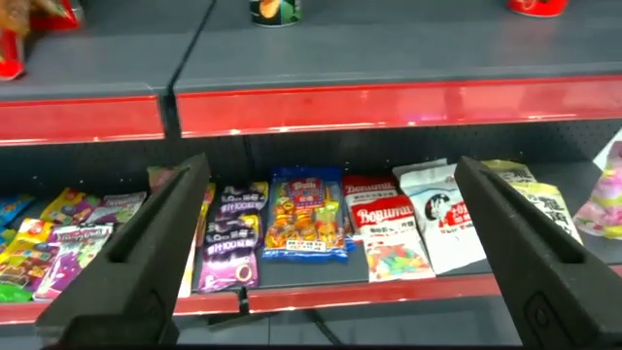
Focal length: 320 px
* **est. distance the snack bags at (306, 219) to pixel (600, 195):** 574 mm
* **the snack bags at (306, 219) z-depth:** 656 mm
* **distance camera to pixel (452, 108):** 298 mm
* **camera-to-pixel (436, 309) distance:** 944 mm
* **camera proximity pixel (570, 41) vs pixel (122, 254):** pixel (122, 254)
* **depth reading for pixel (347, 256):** 615 mm
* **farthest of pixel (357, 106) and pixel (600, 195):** pixel (600, 195)
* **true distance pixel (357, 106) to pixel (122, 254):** 247 mm
